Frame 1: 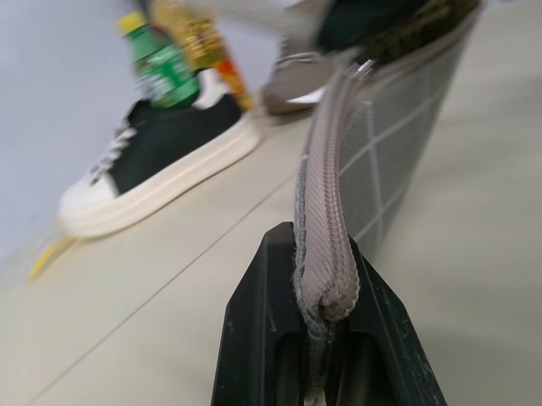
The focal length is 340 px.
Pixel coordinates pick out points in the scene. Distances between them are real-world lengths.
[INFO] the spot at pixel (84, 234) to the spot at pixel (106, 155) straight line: 0.094 m
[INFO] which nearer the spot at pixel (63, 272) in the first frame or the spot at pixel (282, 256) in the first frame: the spot at pixel (282, 256) in the first frame
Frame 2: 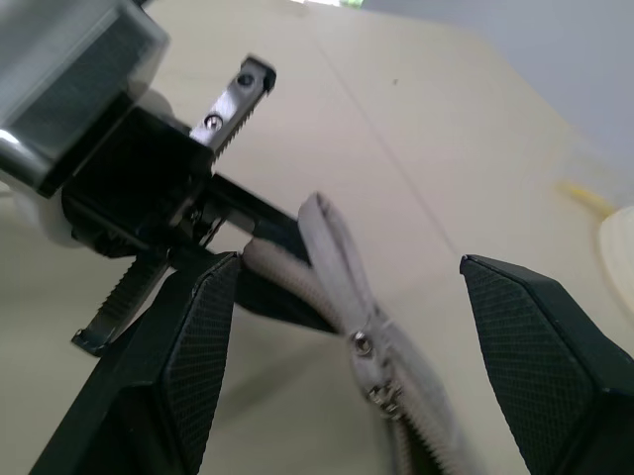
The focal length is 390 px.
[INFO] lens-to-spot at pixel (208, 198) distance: 0.141 m
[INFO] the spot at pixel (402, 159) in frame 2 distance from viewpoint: 0.381 m
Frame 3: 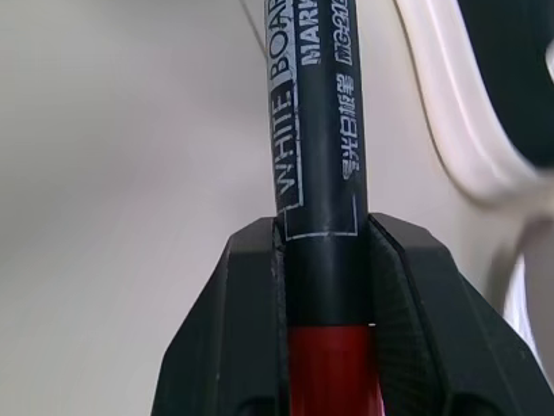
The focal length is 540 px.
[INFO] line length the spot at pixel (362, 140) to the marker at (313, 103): 0.012 m
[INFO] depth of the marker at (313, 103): 0.093 m
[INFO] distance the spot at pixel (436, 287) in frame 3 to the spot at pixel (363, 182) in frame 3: 0.029 m
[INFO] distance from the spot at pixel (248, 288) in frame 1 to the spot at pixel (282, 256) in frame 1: 0.010 m
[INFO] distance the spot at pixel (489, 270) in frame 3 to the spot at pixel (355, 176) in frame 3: 0.253 m
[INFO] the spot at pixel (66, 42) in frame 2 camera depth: 0.072 m
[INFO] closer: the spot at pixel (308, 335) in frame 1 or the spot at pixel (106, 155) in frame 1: the spot at pixel (308, 335) in frame 1
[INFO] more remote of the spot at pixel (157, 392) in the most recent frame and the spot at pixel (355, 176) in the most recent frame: the spot at pixel (355, 176) in the most recent frame
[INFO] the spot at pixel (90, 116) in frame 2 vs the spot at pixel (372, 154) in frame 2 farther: the spot at pixel (372, 154) in frame 2
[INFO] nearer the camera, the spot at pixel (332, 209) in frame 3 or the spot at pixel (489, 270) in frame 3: the spot at pixel (332, 209) in frame 3
